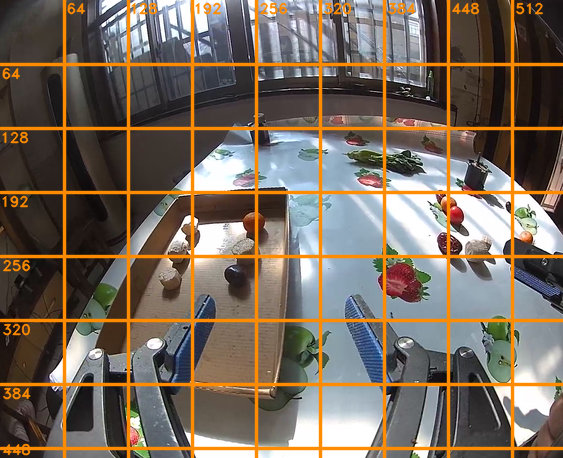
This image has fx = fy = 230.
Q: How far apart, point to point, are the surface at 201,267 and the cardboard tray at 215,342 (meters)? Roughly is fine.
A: 0.11 m.
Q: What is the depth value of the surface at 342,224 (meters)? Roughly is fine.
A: 0.33 m.
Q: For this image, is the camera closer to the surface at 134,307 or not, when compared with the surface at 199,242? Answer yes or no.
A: Yes.
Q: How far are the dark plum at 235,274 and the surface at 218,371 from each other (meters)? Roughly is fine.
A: 0.11 m.
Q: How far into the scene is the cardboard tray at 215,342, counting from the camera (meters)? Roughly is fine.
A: 0.20 m.
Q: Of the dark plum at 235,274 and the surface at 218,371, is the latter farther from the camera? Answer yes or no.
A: No.
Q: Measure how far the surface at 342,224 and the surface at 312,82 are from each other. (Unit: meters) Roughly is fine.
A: 1.24 m.
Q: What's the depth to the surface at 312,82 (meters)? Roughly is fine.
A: 1.18 m.
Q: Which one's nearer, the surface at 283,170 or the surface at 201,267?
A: The surface at 201,267.
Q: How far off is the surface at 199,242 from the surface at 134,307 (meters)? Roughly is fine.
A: 0.14 m.
